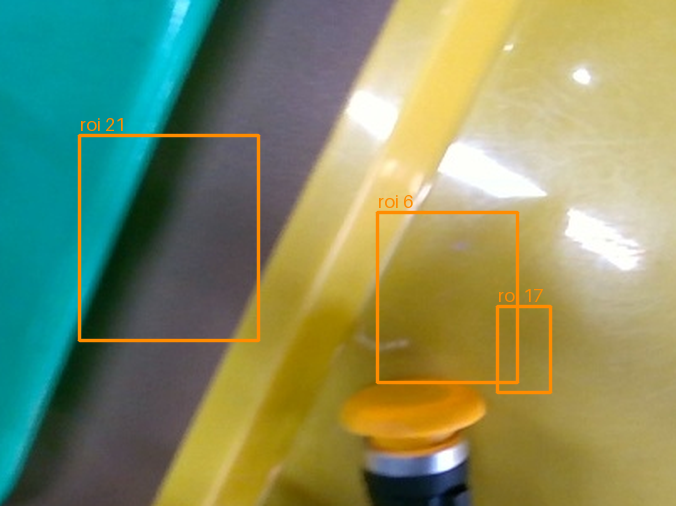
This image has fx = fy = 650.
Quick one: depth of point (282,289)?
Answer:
6.6 inches.
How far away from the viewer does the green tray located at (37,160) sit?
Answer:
8.1 inches.
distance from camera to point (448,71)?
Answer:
6.8 inches.
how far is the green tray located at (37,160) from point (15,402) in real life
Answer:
2.8 inches.
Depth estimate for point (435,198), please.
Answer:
7.3 inches.
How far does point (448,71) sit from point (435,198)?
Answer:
1.4 inches.
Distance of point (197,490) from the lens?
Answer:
7.0 inches.
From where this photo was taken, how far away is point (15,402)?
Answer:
7.7 inches.
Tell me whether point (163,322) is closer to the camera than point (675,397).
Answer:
No.
